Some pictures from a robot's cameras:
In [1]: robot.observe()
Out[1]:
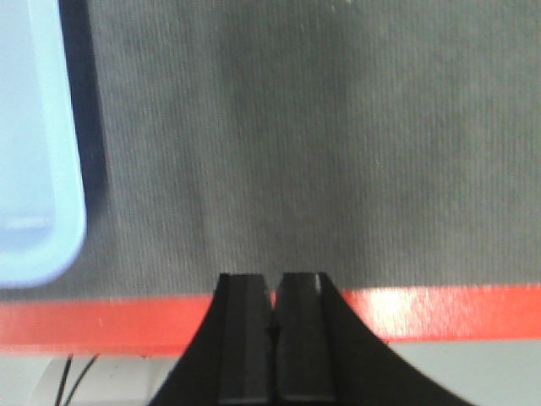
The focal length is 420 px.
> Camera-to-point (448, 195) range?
About 20.5 cm
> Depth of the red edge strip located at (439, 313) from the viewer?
About 21.1 cm
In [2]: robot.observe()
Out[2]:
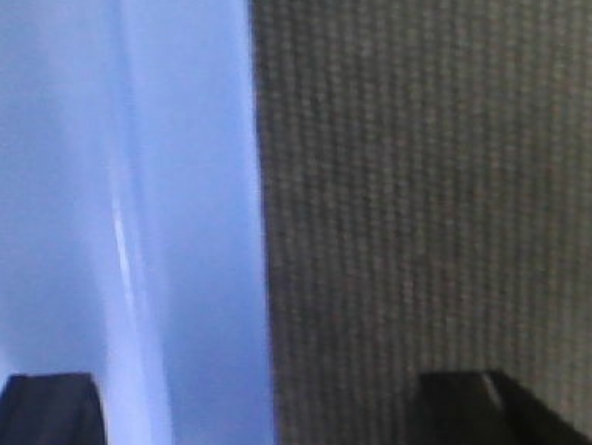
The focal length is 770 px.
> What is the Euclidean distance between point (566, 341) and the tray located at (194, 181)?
About 7.1 cm
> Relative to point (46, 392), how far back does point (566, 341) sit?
About 3.5 cm
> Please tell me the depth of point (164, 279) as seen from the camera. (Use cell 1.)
About 22.4 cm
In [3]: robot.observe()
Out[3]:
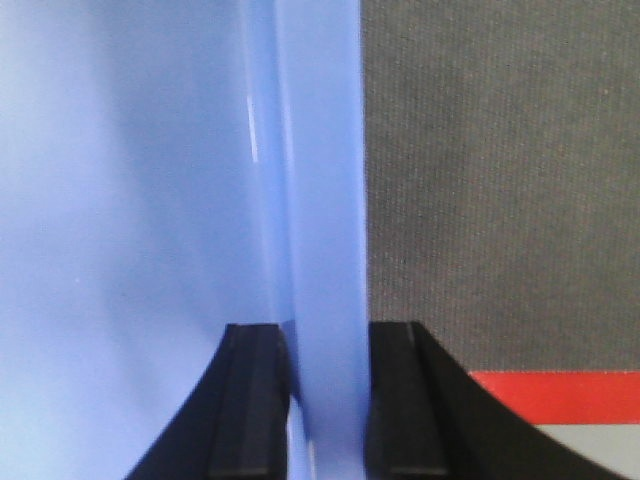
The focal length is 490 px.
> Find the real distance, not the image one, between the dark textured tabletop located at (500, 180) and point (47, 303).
About 17.7 cm
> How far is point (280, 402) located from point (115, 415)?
About 9.4 cm
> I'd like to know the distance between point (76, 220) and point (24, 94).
About 3.6 cm
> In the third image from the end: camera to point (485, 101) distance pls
About 19.8 cm
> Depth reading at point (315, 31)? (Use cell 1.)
About 20.0 cm
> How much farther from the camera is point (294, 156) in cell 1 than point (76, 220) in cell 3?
6.4 cm
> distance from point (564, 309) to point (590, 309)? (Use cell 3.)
About 1.2 cm
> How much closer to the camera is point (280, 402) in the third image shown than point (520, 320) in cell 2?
4.9 cm
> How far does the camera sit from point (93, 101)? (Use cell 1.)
About 21.3 cm
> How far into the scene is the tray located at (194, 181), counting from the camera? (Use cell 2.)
About 11.0 cm
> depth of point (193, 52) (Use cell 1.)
About 20.6 cm
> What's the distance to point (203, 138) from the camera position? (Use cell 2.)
About 10.7 cm
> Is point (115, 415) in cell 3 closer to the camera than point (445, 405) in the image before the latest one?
No
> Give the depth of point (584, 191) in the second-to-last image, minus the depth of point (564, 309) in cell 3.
-9.7 cm
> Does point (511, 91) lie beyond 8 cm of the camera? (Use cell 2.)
Yes
